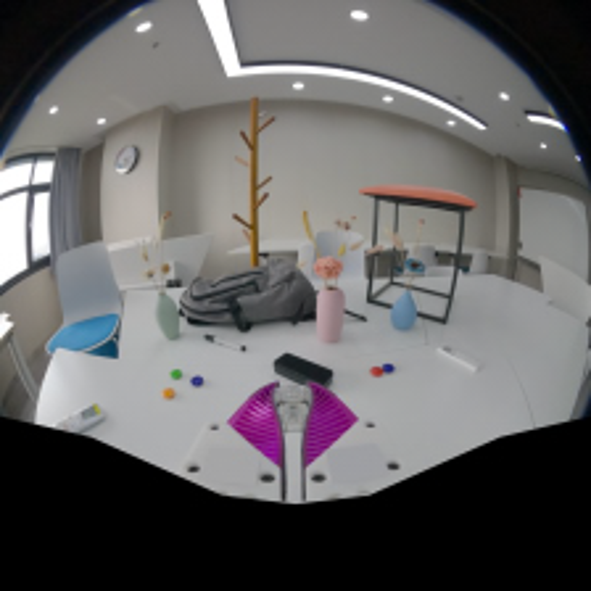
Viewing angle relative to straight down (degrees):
70
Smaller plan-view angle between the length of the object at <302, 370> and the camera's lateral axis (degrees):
37
